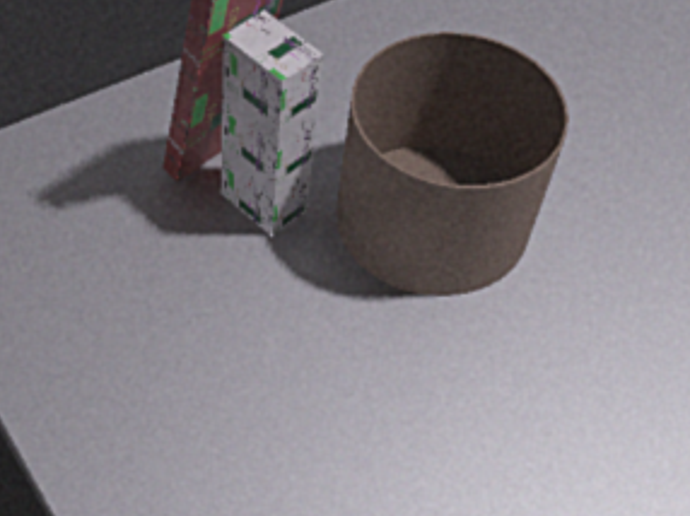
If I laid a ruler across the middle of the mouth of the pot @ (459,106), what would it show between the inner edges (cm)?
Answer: 16 centimetres.
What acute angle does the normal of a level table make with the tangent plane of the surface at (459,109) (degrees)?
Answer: 0 degrees.
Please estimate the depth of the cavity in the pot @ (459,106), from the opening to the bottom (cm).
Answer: 13 centimetres.
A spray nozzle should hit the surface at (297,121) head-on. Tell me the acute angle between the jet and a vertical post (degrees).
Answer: 90 degrees.
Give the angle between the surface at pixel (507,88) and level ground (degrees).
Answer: 90 degrees.
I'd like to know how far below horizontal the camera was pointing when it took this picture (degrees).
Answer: 51 degrees.
